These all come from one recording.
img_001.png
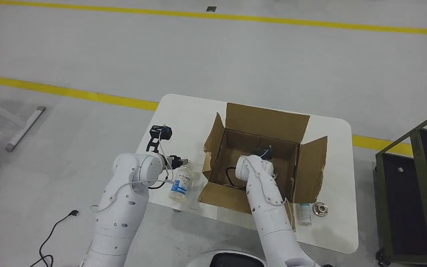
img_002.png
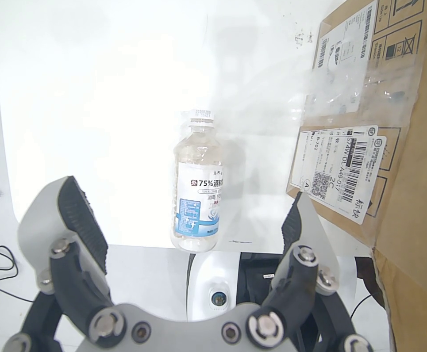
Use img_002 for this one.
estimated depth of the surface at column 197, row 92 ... 11.3 inches
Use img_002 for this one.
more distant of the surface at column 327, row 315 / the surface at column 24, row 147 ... the surface at column 24, row 147
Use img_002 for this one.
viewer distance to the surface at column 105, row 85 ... 10.6 inches
